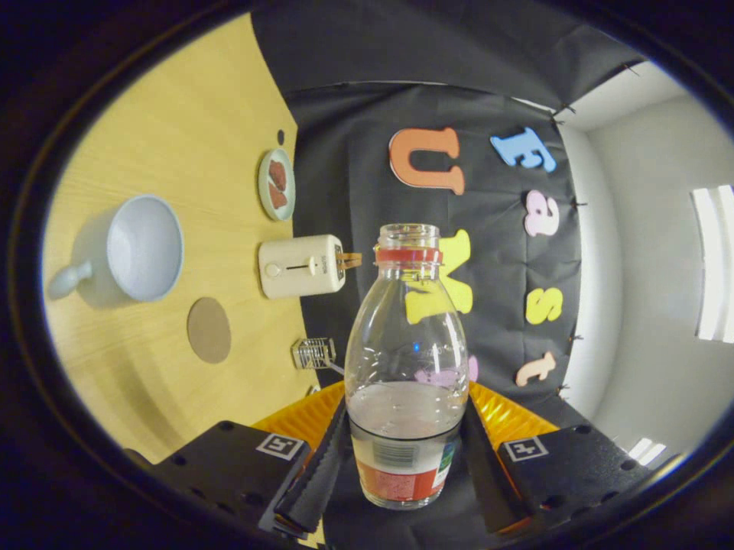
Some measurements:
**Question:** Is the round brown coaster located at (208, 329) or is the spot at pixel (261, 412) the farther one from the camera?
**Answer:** The spot at pixel (261, 412)

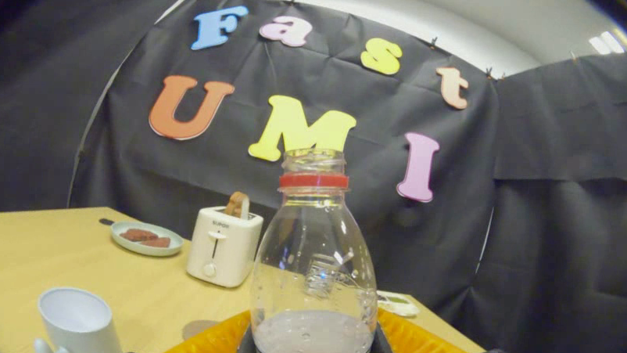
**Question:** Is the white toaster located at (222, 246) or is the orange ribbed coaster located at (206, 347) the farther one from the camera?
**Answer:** The white toaster

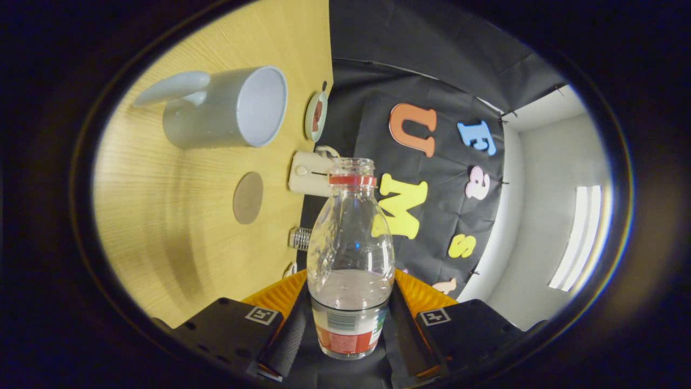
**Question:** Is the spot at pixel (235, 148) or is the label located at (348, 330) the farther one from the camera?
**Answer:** The spot at pixel (235, 148)

